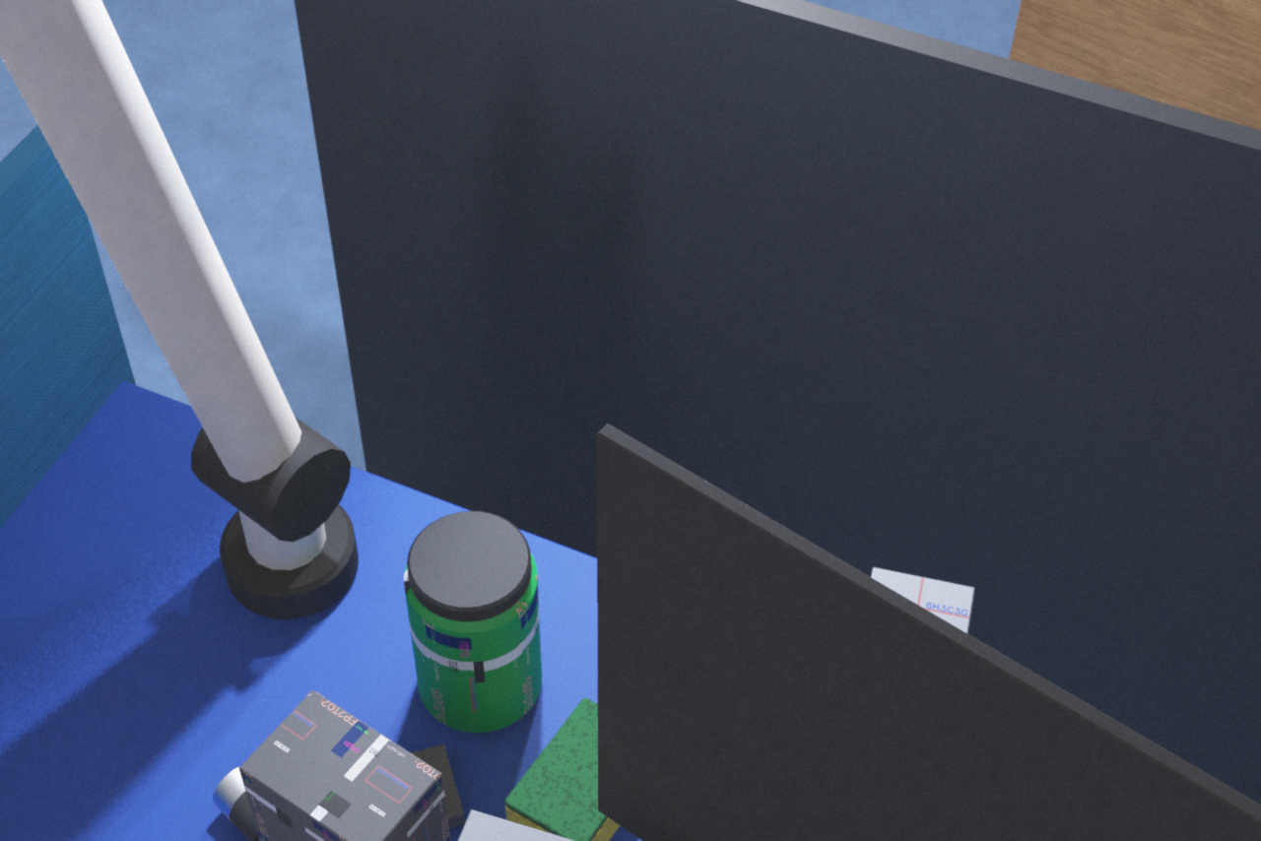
Prompt: Along the viewing direction, how far away is the jar at pixel (474, 620)?
Response: roughly 1.17 meters

Prompt: Is the spot at (628, 834) farther from the camera than the spot at (671, 276), or is it the other way around?
Response: the spot at (671, 276)

Prompt: Checking: how far is the spot at (736, 812) from my camera right now?
Response: roughly 1.00 meters

Prompt: What distance separates the spot at (111, 471) from the camera?
Response: roughly 1.41 meters

Prompt: For the spot at (444, 651) and the spot at (447, 507), whose distance to the camera is larger?
Response: the spot at (447, 507)

Prompt: Distance from camera to the spot at (453, 524): does it exceed 0.6 meters? Write 1 for yes and 0 for no.
Response: 1

